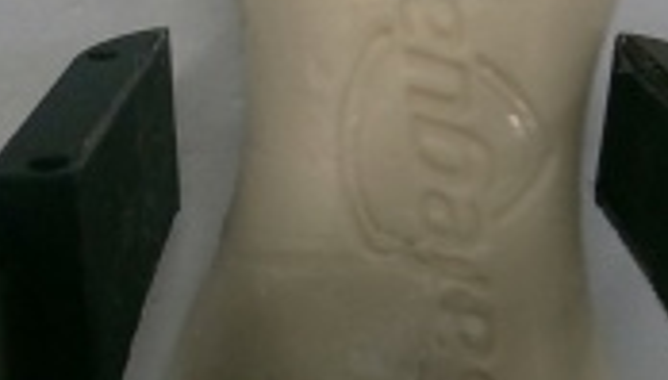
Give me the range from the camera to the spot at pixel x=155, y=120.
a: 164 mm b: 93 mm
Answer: b
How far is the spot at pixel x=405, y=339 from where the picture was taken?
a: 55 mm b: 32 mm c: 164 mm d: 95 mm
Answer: d
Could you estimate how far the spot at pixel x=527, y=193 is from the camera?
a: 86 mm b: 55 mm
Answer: a
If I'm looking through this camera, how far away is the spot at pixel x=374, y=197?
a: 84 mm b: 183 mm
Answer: a
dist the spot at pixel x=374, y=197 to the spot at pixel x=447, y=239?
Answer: 9 mm
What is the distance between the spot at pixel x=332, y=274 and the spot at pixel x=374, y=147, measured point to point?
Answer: 14 mm
